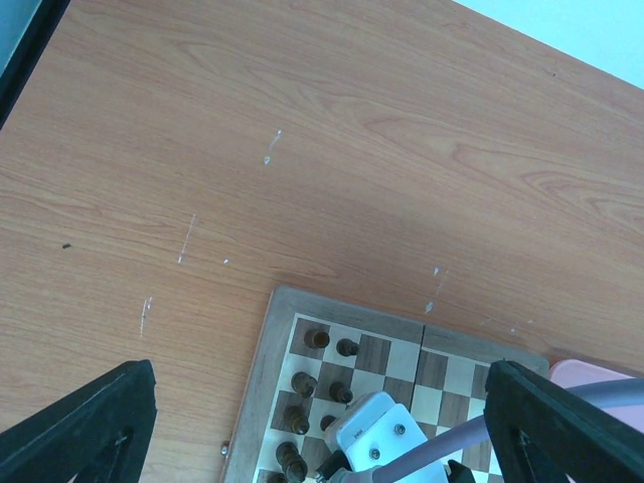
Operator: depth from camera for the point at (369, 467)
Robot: 7.9 in
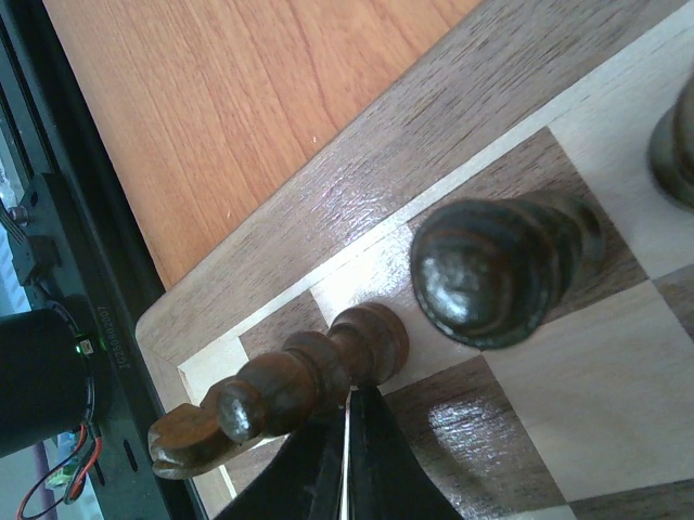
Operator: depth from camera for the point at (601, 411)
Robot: 2.8 in
